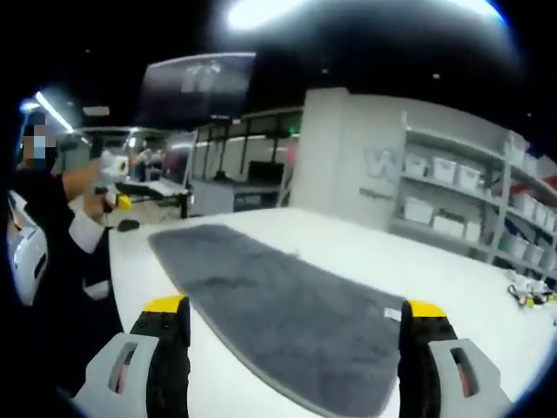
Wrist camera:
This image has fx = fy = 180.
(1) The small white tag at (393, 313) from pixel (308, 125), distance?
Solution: 2.95 m.
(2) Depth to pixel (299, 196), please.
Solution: 2.97 m.
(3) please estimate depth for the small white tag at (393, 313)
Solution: 0.31 m.
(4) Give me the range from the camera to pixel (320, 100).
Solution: 2.57 m.
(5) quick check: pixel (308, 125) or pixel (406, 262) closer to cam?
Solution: Pixel (406, 262).
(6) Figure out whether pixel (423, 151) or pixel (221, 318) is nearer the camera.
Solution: Pixel (221, 318).
